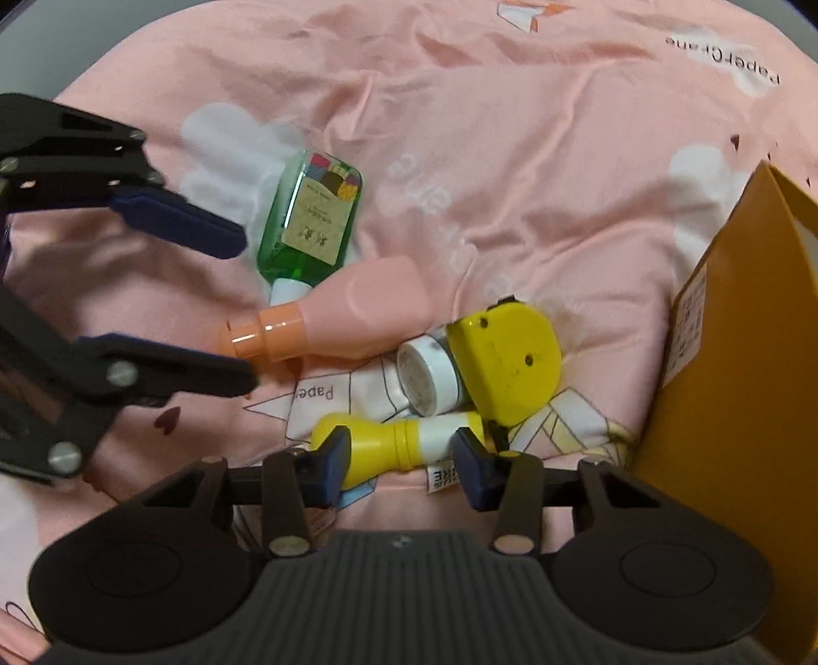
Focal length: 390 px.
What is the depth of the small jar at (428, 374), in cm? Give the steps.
Actual size ≈ 3.8 cm
Endpoints: (415, 338), (443, 414)
Size in pixels = sqrt((443 - 415)^2 + (414 - 338)^2) = 81 px
Depth = focal length * actual size / size in pixels = 390 * 3.8 / 81 = 18.3 cm
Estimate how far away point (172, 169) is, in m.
0.17
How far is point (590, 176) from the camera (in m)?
0.20
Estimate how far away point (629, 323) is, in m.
0.17
